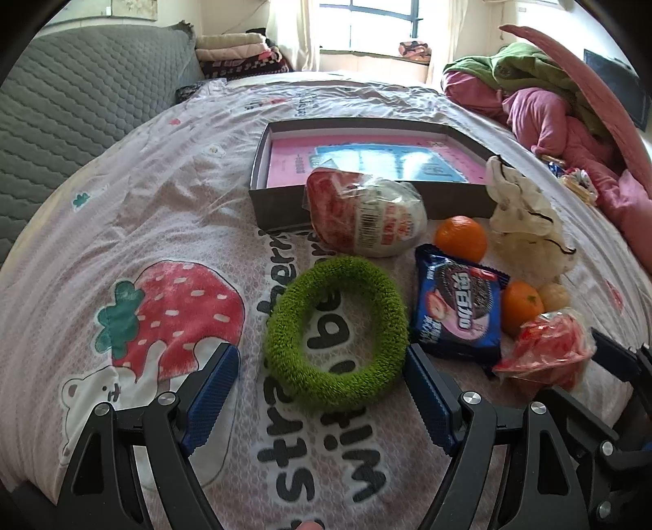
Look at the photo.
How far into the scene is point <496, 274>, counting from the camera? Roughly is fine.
0.13 m
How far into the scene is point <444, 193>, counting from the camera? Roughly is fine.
0.18 m
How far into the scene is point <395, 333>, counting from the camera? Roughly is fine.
0.11 m
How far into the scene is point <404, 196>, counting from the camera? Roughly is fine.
0.14 m
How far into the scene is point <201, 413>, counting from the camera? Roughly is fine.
0.07 m
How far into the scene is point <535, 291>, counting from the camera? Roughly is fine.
0.12 m
